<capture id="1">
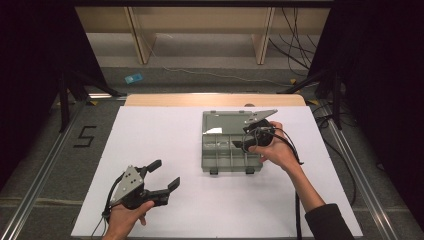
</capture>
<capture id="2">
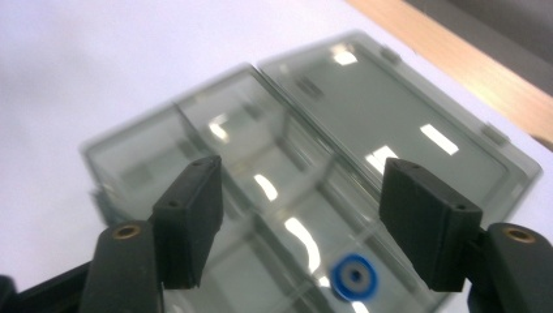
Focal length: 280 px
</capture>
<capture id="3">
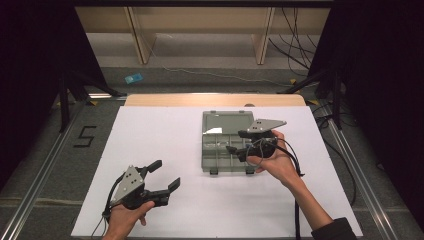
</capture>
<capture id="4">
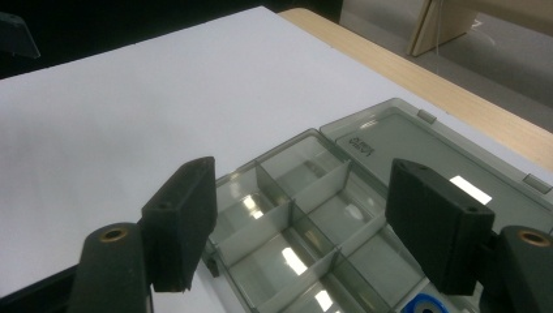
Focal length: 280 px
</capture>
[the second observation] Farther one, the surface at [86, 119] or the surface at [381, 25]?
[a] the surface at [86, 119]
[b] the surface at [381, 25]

b

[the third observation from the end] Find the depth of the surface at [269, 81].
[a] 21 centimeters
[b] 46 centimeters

a

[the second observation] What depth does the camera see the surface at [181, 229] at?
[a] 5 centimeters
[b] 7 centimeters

b

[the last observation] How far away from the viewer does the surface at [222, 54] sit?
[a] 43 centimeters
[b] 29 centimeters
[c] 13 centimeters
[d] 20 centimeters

a

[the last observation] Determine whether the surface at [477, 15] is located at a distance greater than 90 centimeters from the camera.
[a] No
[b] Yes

b

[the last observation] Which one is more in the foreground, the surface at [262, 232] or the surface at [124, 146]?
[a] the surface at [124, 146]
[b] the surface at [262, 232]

b

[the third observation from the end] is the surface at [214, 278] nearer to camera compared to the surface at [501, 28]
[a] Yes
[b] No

a

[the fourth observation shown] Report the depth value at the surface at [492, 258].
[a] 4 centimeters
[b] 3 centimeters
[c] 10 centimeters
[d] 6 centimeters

d

